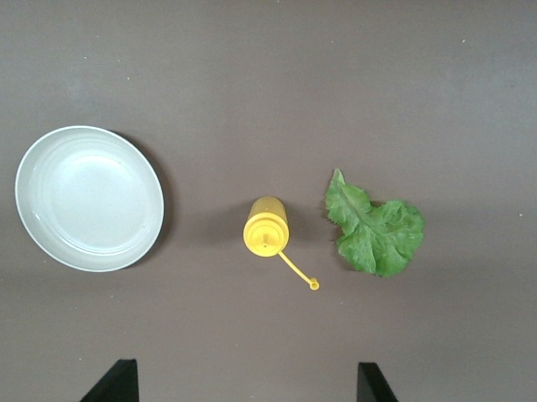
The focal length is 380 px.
Still short of the leaf at (380, 241) after the jaws advance 90 cm straight ahead?

No.

Checking alignment with the leaf at (380, 241): does the arm go left or right?

right

How far ahead of the fingertips is the yellow squeeze bottle at (266, 231), measured along the gripper's pointing direction? Use centimetres.

22.2

Is the pointing axis of your fingers within 1.6 cm of the yellow squeeze bottle at (266, 231)?

No.

